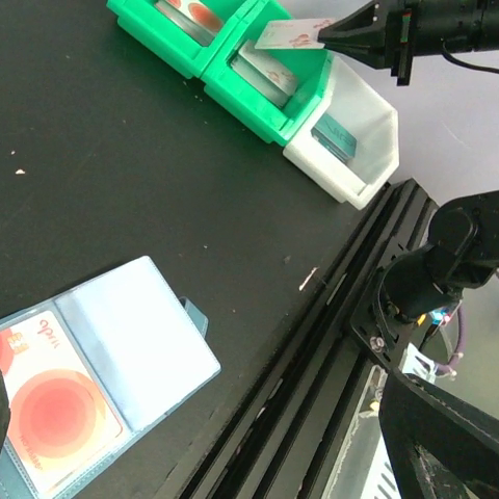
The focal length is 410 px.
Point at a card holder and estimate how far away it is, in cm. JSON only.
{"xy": [102, 359], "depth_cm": 25.2}
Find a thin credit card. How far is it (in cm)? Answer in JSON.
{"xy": [64, 426], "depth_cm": 22.3}
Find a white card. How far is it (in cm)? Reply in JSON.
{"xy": [293, 33], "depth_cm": 48.5}
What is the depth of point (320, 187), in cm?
50.7
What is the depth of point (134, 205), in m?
0.339
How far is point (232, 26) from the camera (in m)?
0.426
